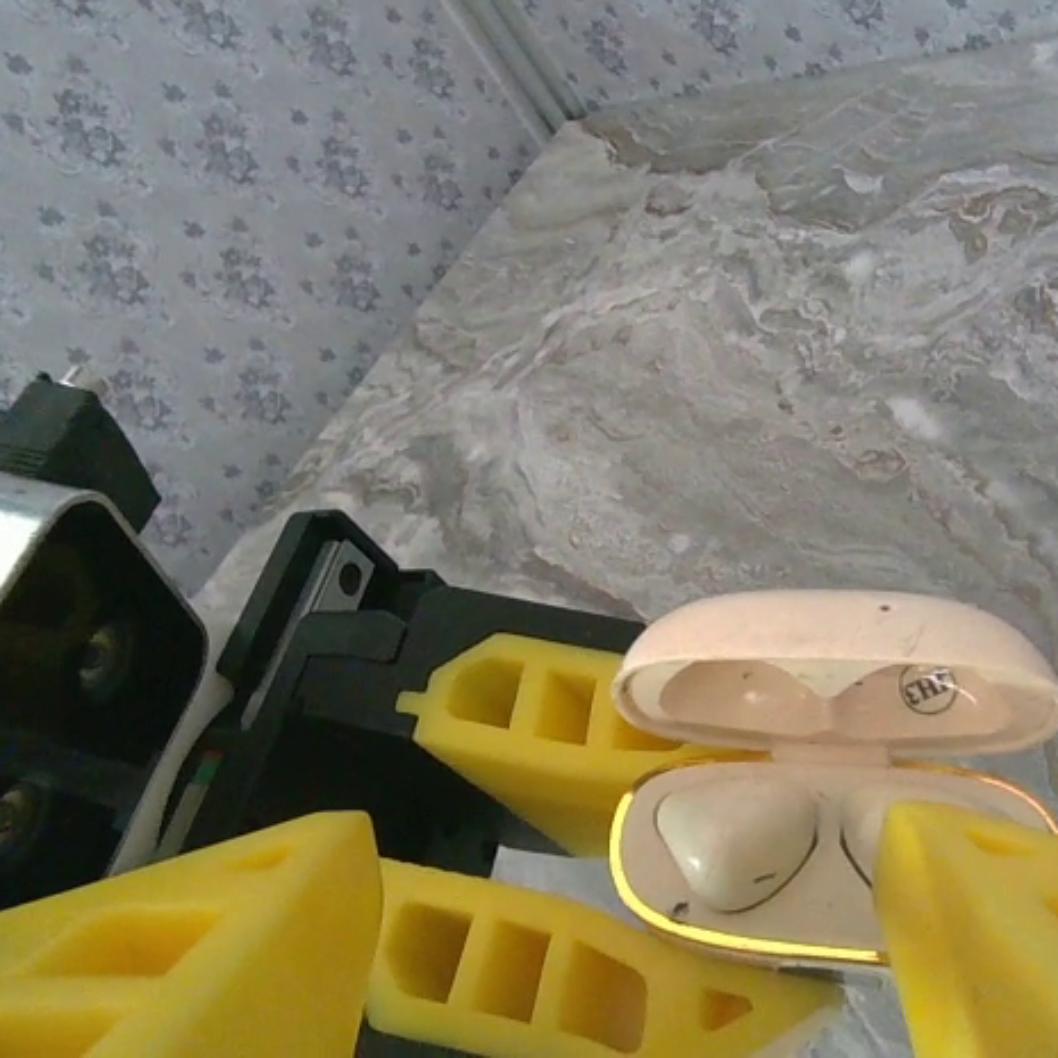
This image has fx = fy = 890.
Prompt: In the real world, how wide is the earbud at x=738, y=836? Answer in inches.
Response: 0.7

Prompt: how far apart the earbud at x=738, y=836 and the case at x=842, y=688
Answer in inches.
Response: 0.8

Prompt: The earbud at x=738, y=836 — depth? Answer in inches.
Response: 4.1

